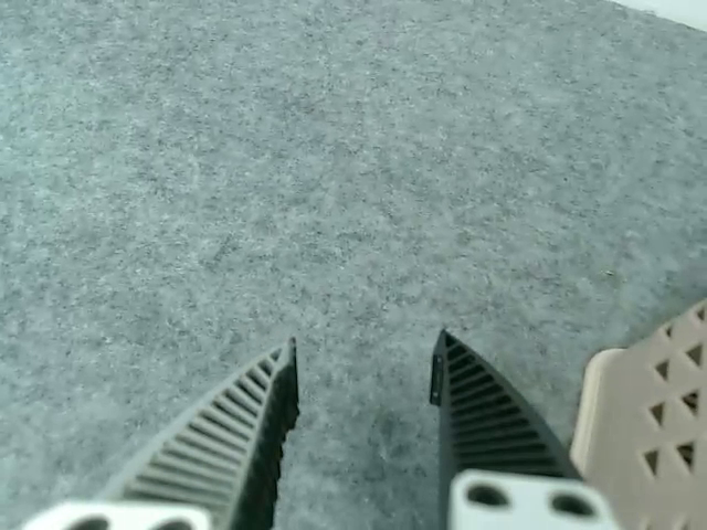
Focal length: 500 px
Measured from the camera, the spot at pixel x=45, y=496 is 0.160 meters away.
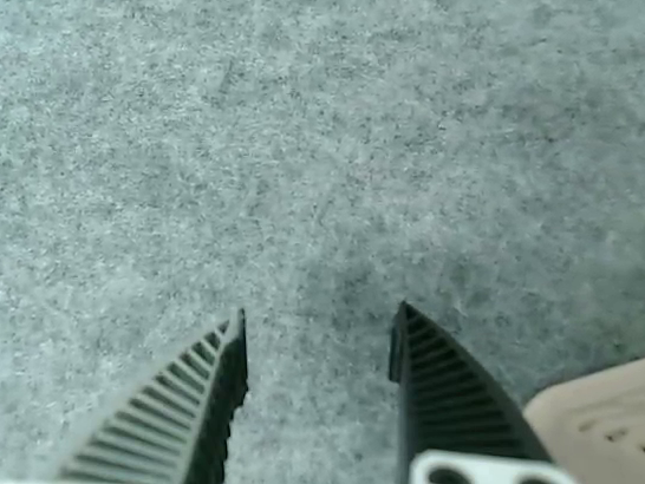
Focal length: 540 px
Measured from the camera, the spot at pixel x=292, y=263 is 0.166 meters away.
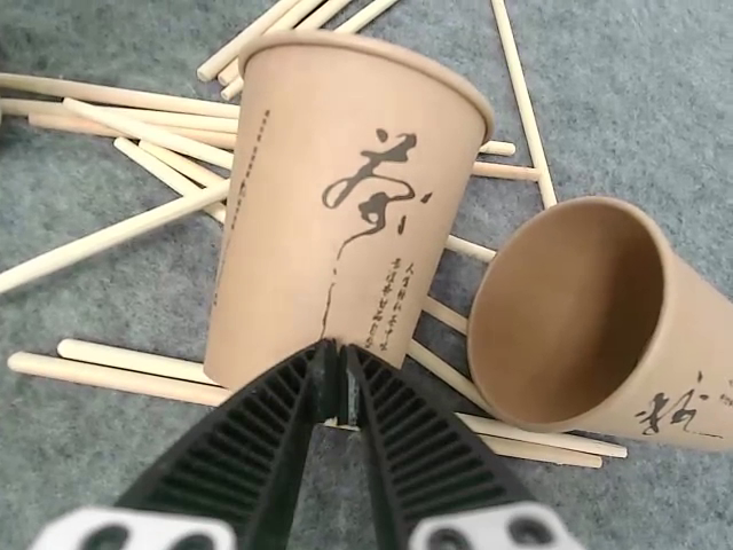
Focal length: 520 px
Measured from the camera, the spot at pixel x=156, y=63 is 0.189 meters away.
